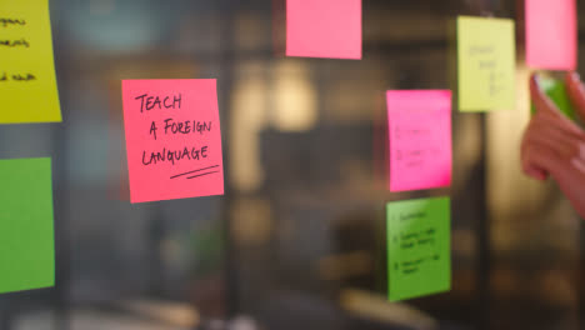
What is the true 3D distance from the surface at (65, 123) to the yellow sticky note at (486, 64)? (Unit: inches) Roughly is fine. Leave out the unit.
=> 13
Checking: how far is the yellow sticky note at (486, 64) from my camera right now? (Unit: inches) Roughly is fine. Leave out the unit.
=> 22
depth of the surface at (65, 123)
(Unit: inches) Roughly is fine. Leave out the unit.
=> 17
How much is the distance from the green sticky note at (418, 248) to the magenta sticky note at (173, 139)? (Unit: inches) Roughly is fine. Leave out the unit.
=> 8
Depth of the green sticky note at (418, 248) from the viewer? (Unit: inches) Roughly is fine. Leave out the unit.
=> 21
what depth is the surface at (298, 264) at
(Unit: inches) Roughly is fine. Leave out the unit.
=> 19
